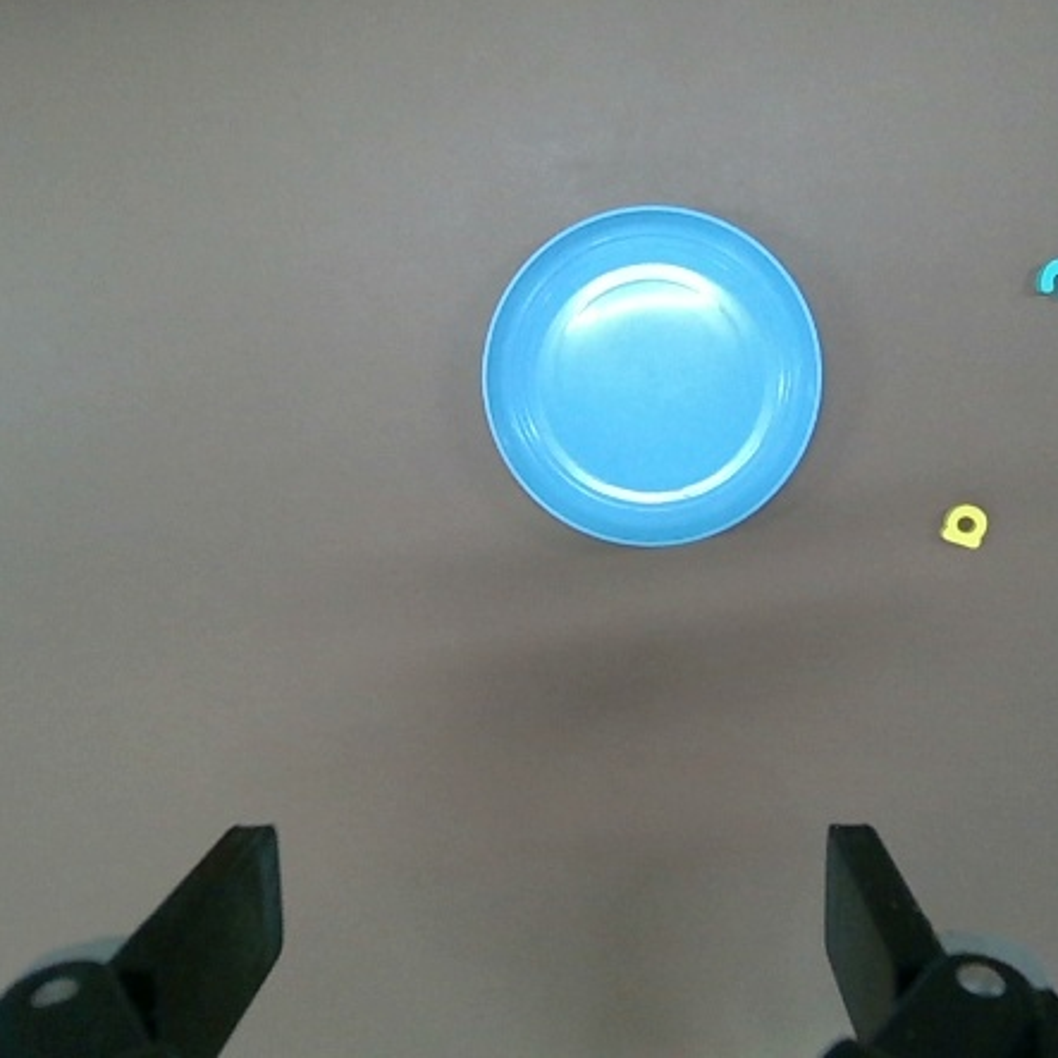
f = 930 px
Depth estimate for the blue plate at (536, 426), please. Approximately 0.560 m.
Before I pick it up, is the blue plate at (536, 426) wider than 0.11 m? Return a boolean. True
